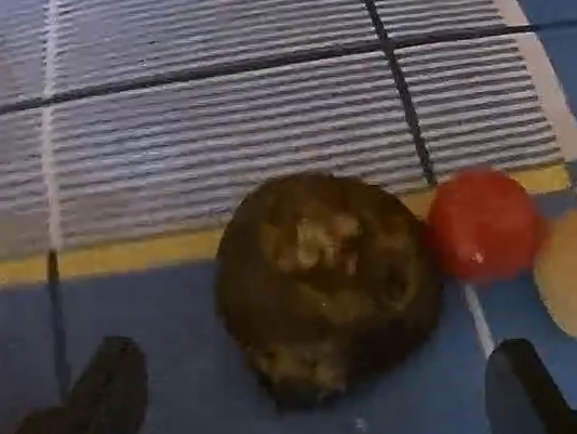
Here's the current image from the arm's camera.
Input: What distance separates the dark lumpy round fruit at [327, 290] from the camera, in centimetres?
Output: ~12.3 cm.
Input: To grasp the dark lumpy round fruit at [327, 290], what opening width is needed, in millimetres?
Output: ~45 mm.
